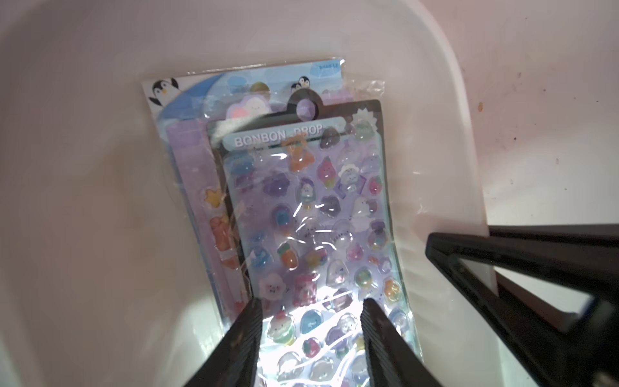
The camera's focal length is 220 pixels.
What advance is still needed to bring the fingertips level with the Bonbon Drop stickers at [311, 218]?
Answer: about 4.0 centimeters
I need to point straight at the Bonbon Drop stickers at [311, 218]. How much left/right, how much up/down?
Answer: 0.1 centimeters to the right and 1.9 centimeters up
